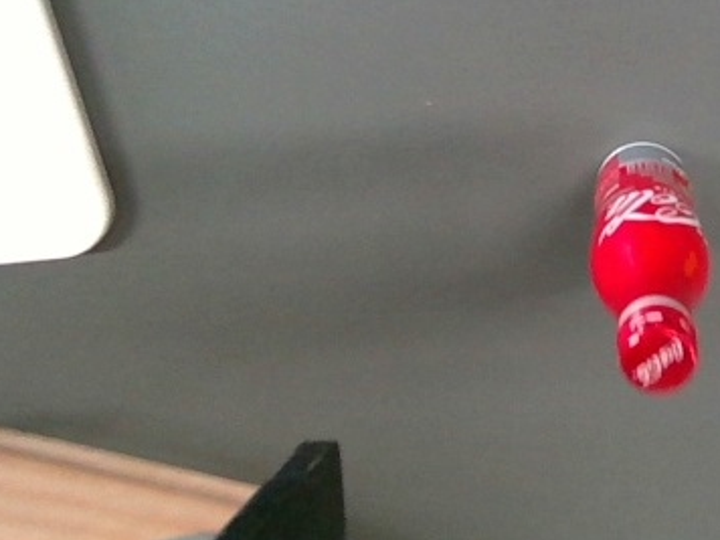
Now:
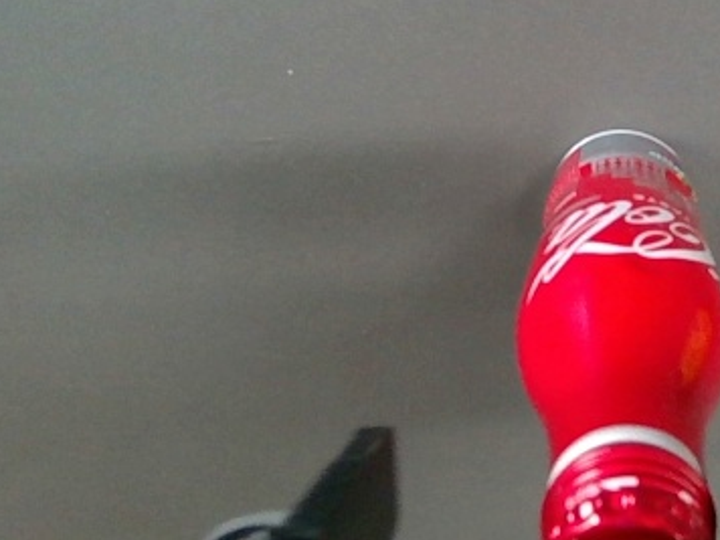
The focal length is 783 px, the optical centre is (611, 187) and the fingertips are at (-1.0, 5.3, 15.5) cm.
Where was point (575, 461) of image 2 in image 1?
[629, 312]
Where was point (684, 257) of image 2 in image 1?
[684, 222]
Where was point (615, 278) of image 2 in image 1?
[647, 233]
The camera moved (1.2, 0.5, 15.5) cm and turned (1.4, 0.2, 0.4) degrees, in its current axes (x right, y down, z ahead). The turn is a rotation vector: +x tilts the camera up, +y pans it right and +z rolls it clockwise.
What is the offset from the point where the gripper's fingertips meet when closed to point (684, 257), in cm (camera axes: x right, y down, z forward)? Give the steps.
Same point in image 1: (684, 222)
Lens distortion: small, but the point shifts too little to triangulate reliably
Depth ~ 17.7 cm
Right of the camera = (x - centre x) * depth / focal length = (684 - 611) * 17.7 / 783 = 1.7 cm
Down from the camera = (y - centre y) * depth / focal length = (257 - 187) * 17.7 / 783 = 1.6 cm
From the fingertips = (right, down, depth) - fingertips = (1.7, 1.6, 17.7) - (-1.0, 5.3, 15.5) = (2.7, -3.7, 2.2) cm
If I closed now, would that point be between the fingertips? no
